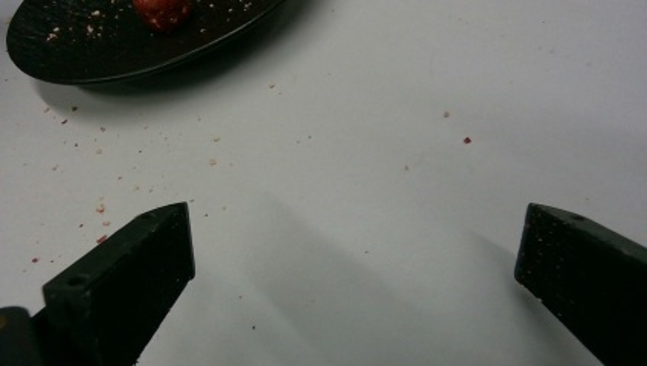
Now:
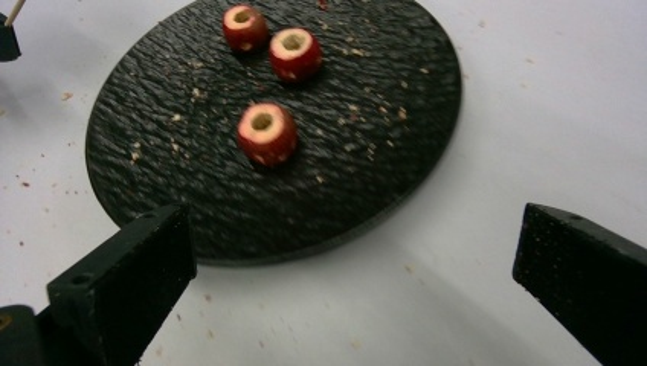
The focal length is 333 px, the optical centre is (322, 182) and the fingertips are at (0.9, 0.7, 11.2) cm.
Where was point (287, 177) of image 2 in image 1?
[179, 36]
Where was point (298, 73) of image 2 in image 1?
out of view
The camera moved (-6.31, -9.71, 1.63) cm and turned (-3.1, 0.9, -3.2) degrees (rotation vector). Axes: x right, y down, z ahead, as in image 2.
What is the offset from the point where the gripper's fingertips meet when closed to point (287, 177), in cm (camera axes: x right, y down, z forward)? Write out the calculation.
Same point in image 1: (179, 36)
Lens distortion: small
With the camera's turn undone = (179, 36) rotated by (3.1, -0.9, 3.2) degrees = (178, 5)
Disparity in y = 5 − 177 = -172 px
Pixels from centre = 5 − 182 = -177 px
Depth = (focal length × move down − pixels from centre × move ahead) / disparity = (333 × (-9.71) − (-177) × 1.63) / (-172) = (-3233.43 − (-288.51)) / (-172) = -2944.92 / (-172) = 17.1 cm
Right of the camera = (x − centre x) × depth / focal length = (287 − 322) × 17.1 / 333 = -1.8 cm
Down from the camera = (y − centre y) × depth / focal length = (177 − 182) × 17.1 / 333 = -0.3 cm
Offset = (right, down, depth) − fingertips = (-1.8, -0.3, 17.1) − (0.9, 0.7, 11.2) = (-2.7, -1.0, 5.9) cm
Would closing now pinch that exact spot? no
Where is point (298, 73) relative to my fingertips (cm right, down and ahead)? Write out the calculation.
Same point in image 1: out of view, so can't triangulate
Depth by eye ≈ 19.1 cm
Right of the camera = (x − centre x) × depth / focal length = (298 − 322) × 19.1 / 333 = -1.4 cm
Down from the camera = (y − centre y) × depth / focal length = (73 − 182) × 19.1 / 333 = -6.3 cm
Offset = (right, down, depth) − fingertips = (-1.4, -6.3, 19.1) − (0.9, 0.7, 11.2) = (-2.3, -7.0, 7.9) cm
Would closing now pinch that exact spot? no
